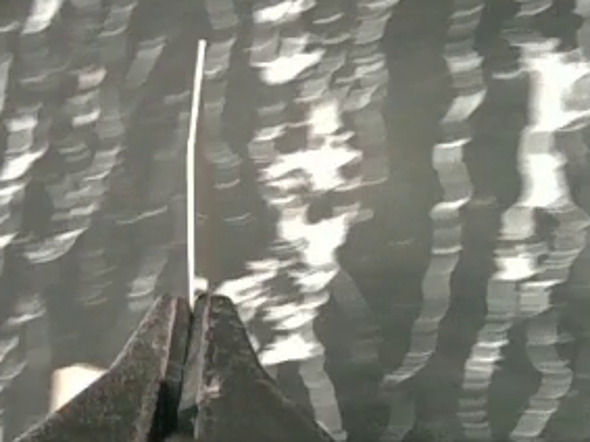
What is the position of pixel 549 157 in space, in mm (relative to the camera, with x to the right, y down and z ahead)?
(93, -24, 339)

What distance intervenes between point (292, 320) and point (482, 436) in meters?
0.098

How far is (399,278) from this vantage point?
0.368 metres

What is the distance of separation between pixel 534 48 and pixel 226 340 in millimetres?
265

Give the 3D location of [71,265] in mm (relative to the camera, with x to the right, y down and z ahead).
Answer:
(-122, 24, 487)

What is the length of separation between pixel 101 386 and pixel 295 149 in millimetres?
314

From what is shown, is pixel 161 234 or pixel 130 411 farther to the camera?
pixel 161 234

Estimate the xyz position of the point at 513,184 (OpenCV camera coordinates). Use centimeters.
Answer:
(8.2, -1.4, 34.5)

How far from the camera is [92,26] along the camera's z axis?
0.502 m

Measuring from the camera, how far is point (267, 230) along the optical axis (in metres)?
0.411

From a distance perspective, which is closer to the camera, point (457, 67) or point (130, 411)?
point (130, 411)

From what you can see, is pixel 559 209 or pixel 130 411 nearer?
pixel 130 411

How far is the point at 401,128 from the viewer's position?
37.7cm

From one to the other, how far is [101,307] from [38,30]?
17.9cm

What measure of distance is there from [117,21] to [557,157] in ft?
0.860

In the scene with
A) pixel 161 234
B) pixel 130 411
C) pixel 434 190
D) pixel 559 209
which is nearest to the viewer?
pixel 130 411

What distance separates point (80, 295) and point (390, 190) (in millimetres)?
193

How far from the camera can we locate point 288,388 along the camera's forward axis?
39.3 cm

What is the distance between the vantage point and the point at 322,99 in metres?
0.403

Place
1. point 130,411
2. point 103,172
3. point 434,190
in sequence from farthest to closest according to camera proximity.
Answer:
point 103,172 > point 434,190 > point 130,411

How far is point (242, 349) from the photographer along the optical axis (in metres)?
0.115

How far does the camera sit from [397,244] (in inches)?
14.61

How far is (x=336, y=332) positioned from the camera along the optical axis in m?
0.383
